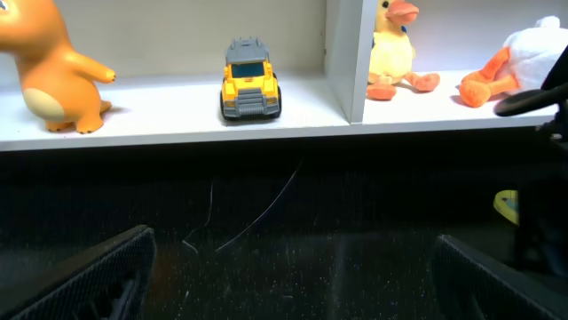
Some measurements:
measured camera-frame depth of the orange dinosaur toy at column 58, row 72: 10.4 inches.
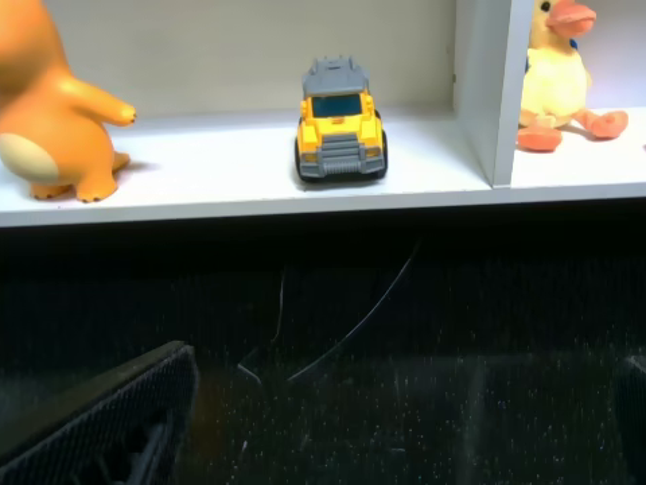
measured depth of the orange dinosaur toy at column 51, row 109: 10.4 inches.
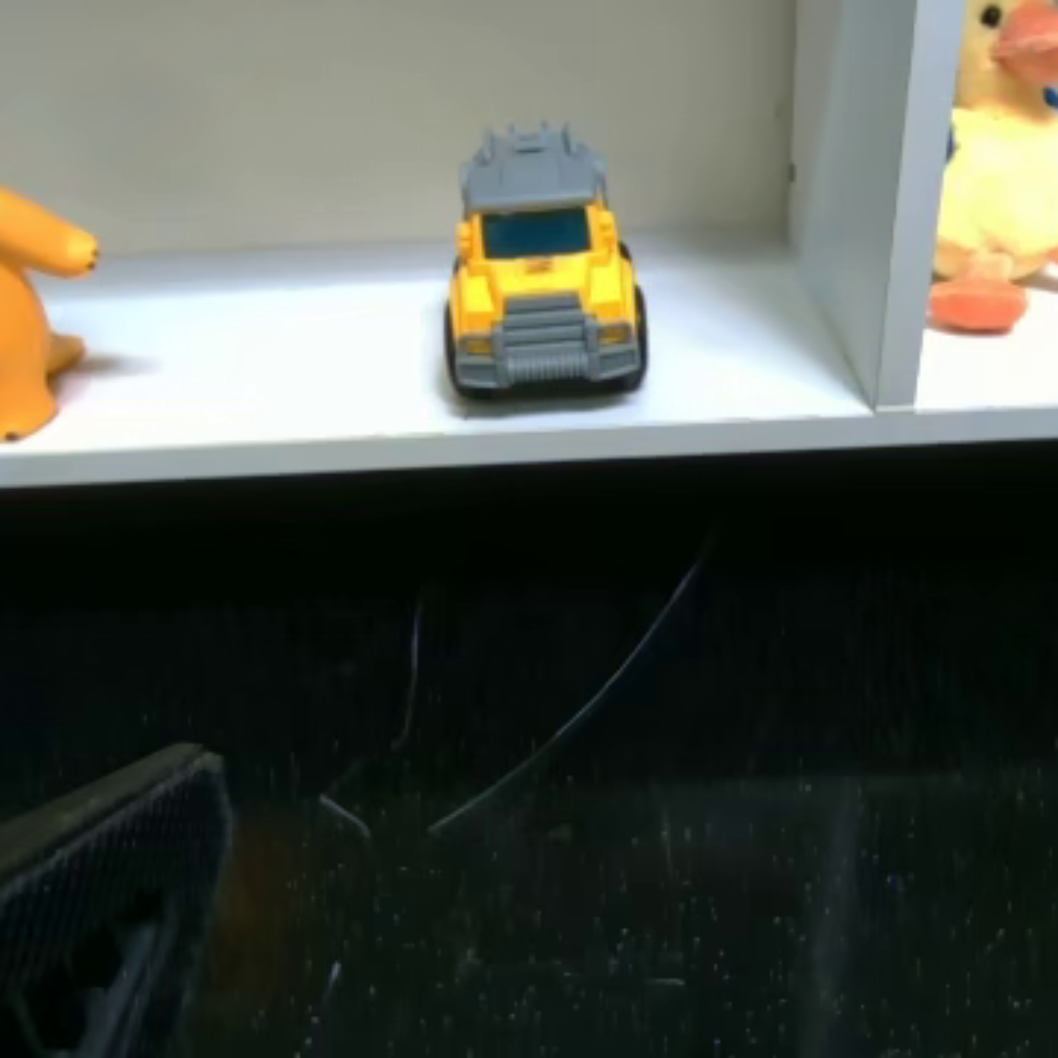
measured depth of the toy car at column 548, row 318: 10.8 inches.
